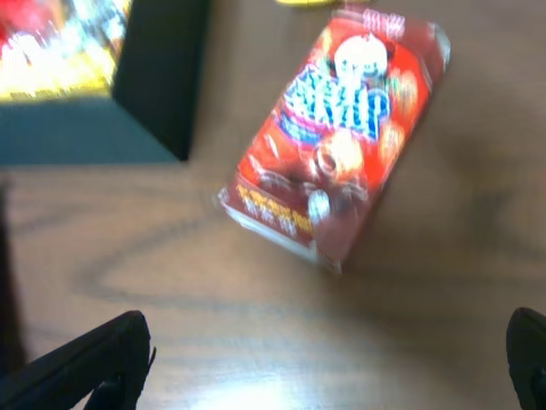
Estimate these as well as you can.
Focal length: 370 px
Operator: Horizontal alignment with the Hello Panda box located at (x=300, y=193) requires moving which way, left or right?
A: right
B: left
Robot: B
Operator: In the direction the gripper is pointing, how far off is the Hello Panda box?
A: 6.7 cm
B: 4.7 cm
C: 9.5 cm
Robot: C
